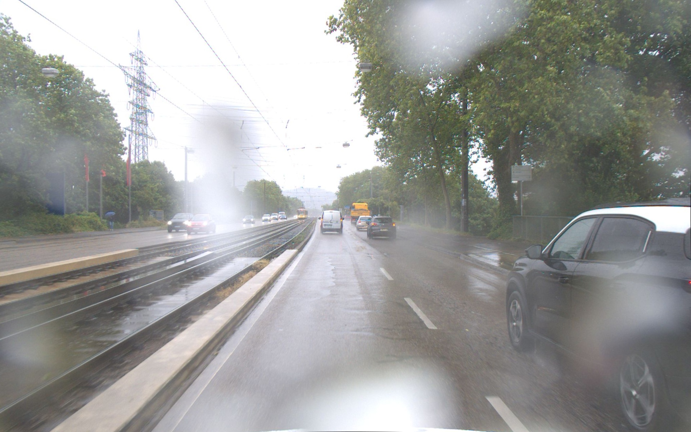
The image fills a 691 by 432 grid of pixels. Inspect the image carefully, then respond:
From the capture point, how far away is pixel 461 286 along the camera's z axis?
1276cm

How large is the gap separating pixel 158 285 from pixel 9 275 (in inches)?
154

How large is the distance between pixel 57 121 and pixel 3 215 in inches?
298

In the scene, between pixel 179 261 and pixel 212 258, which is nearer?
pixel 179 261

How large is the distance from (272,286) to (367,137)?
24050mm

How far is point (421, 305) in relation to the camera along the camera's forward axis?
10.1 meters

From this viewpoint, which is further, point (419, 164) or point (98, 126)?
point (419, 164)

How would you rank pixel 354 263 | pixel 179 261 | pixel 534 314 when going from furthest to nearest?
pixel 179 261 > pixel 354 263 > pixel 534 314

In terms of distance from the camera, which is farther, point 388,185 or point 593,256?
point 388,185

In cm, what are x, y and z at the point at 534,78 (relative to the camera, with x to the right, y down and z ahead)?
(747, -522, 2374)

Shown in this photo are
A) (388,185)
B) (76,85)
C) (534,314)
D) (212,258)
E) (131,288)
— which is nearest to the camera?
(534,314)

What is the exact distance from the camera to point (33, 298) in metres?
12.3

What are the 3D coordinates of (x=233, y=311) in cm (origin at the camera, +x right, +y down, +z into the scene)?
(-171, 137, 848)

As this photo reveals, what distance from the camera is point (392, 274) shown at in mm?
15249

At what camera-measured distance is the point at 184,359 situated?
558 cm

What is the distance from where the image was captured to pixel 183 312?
934 centimetres

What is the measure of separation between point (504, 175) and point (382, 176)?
84.2 ft

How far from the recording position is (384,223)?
3599cm

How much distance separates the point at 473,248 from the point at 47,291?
16230mm

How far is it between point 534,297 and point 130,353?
4.65 meters

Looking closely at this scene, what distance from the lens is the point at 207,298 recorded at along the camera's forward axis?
449 inches

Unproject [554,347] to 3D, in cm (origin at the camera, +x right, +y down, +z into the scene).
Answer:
(197, 124, 564)

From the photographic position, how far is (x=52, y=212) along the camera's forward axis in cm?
4884
